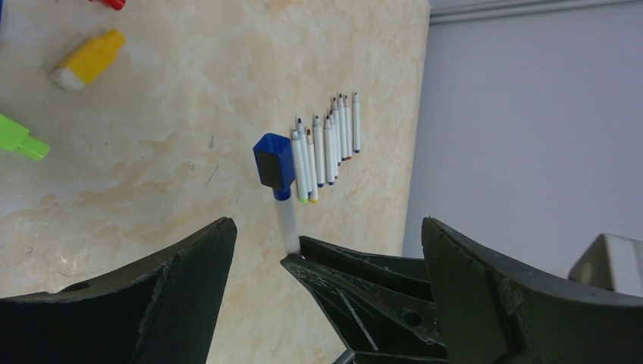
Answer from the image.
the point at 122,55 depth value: 0.188m
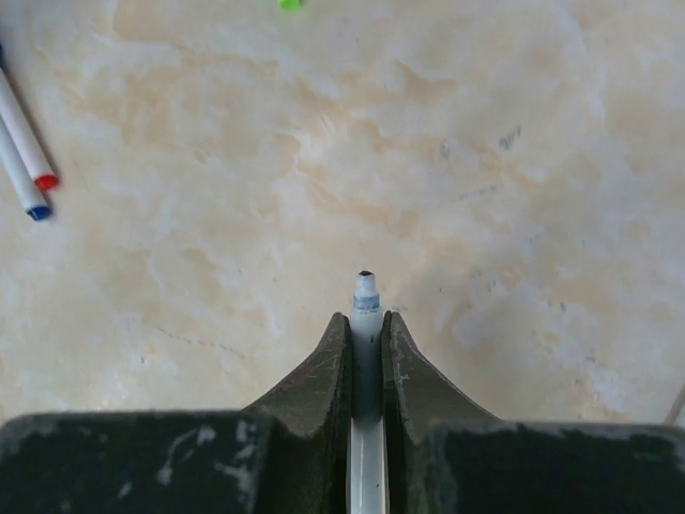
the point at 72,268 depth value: 0.252m
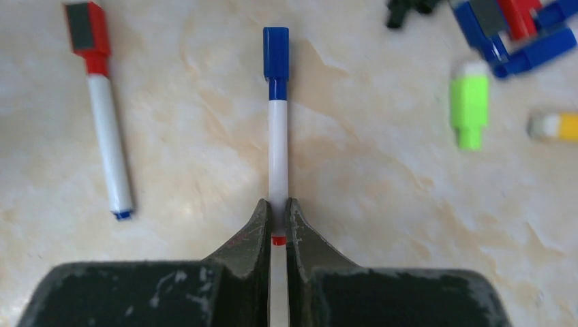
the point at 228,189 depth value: 0.153m
